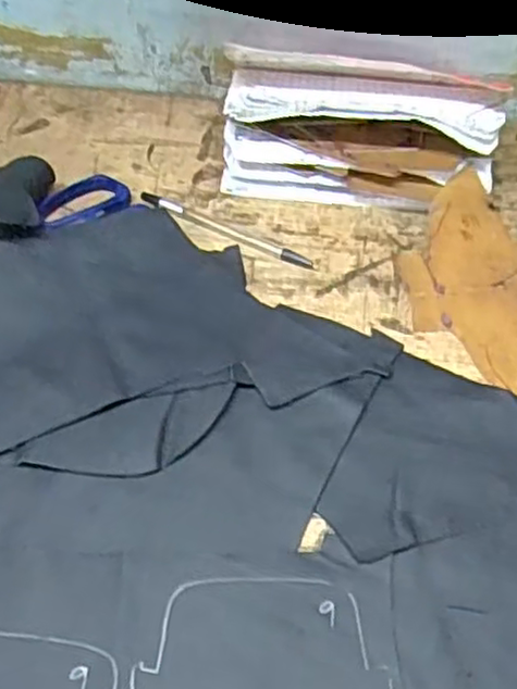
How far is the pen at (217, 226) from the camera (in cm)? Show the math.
Opposite edges: (140, 195), (314, 267)
True span across the view ≈ 13.1 cm
Span in pixels = √((314 - 140)² + (267 - 195)²) = 188 px
Focal length ≈ 760 px
Depth = focal length · true span / span in pixels = 760 · 13.1 / 188 = 53.0 cm
